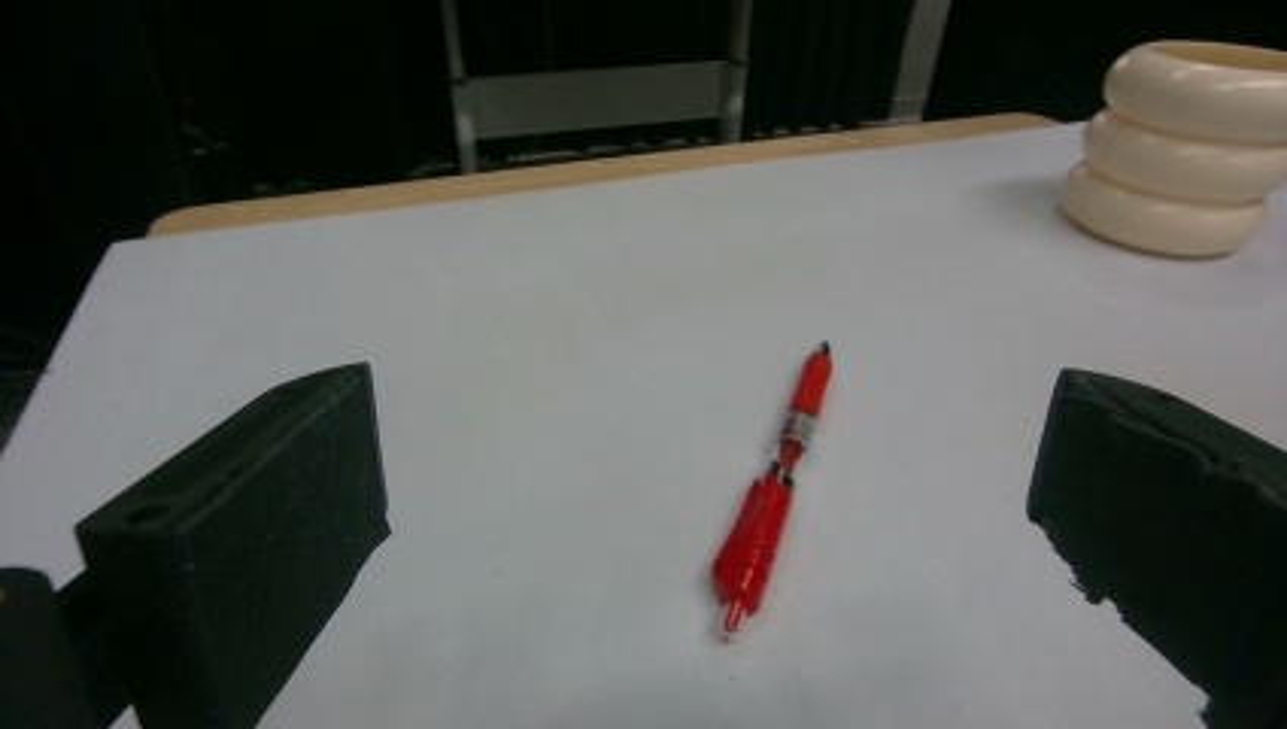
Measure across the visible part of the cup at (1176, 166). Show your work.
Actual span ≈ 12.6 cm
Endpoints: (1166, 253), (1192, 42)
Apparent span = sqrt((1192 - 1166)^2 + (253 - 42)^2) = 213 px
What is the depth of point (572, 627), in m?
0.183
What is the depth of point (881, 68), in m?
2.414
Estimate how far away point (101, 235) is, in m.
1.080
